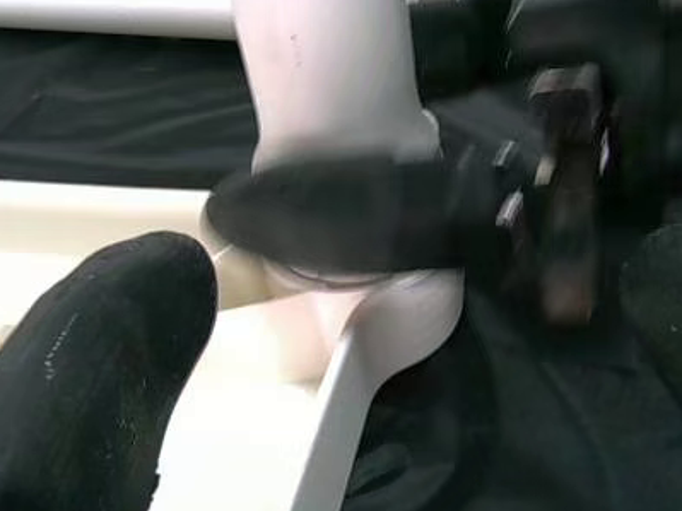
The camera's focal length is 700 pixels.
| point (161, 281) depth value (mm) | 85 |
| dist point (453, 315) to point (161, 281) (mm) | 117 |
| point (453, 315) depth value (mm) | 189 |
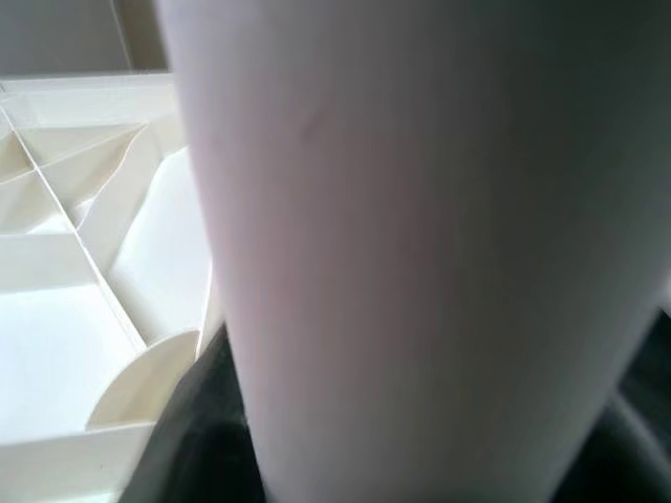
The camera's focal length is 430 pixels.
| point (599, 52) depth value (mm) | 38 |
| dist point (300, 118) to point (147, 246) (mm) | 233 |
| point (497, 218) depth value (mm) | 44 |
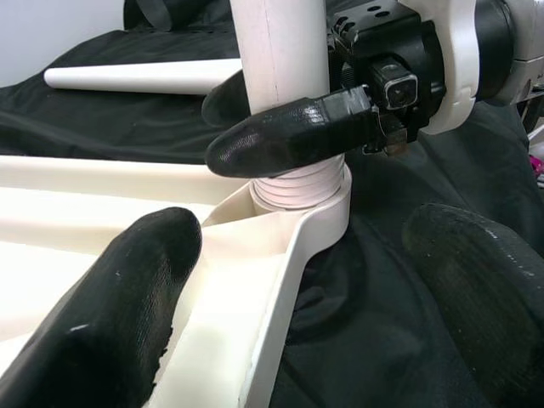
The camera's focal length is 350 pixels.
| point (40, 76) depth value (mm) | 492 |
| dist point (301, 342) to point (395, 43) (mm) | 133 |
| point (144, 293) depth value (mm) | 65 |
